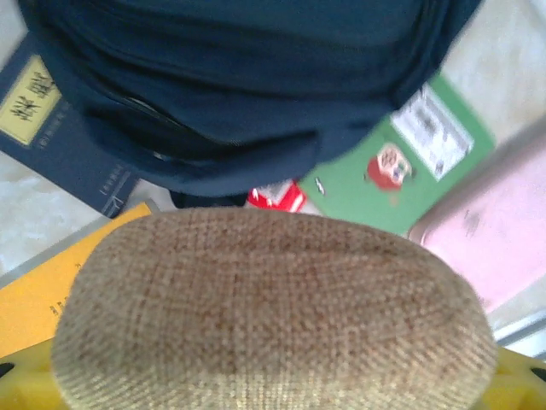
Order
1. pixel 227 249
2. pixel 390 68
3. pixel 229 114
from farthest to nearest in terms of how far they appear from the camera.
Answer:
pixel 390 68, pixel 229 114, pixel 227 249

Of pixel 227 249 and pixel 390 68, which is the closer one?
pixel 227 249

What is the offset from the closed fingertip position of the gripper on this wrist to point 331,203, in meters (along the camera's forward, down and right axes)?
(0.174, -0.038, 0.050)

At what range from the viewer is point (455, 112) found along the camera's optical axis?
27.1 centimetres

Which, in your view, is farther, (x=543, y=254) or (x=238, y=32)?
(x=543, y=254)

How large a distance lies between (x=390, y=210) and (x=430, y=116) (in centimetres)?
8.2

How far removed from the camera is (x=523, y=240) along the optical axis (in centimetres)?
26.6

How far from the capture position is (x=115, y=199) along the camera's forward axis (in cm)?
27.3

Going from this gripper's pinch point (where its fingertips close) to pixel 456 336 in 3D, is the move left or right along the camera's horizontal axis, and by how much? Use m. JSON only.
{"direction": "right", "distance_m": 0.028}

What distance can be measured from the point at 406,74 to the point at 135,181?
221mm

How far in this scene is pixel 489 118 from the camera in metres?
0.288

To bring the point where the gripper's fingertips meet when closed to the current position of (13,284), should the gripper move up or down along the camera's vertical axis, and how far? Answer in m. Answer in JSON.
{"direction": "down", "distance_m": 0.027}

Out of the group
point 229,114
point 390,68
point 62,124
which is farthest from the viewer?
point 62,124

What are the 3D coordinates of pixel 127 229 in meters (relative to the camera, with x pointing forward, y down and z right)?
(0.060, 0.004, -0.025)

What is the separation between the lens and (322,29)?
20.5cm

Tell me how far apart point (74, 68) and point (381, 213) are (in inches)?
9.32

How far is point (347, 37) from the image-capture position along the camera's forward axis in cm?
20.8

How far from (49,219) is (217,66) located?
0.637 ft

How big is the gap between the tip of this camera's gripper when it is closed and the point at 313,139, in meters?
0.150

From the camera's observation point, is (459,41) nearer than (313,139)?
No

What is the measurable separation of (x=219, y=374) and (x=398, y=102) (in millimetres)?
229

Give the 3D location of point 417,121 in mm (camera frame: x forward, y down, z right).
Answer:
(268, -69, 121)

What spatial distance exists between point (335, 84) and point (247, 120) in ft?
0.220

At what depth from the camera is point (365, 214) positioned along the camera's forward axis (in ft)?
0.889

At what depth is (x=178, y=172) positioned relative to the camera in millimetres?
206

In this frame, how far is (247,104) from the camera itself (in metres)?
0.201

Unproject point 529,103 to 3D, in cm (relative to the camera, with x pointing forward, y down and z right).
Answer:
(28.8, -9.0, 22.7)
